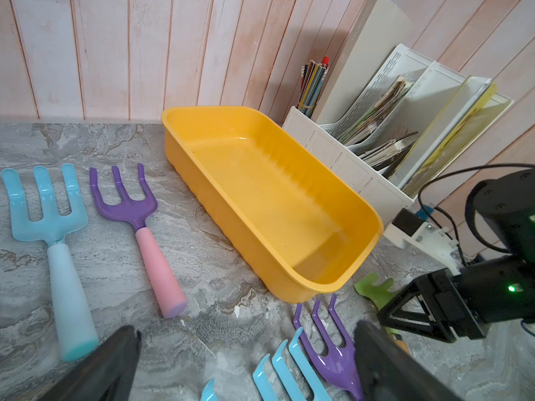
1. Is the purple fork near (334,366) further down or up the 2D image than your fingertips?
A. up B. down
B
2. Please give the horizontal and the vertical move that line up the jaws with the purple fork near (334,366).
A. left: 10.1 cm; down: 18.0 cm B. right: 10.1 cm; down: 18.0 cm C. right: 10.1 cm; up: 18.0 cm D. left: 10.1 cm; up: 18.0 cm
B
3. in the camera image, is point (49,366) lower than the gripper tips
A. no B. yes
B
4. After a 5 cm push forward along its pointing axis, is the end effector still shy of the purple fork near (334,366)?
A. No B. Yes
B
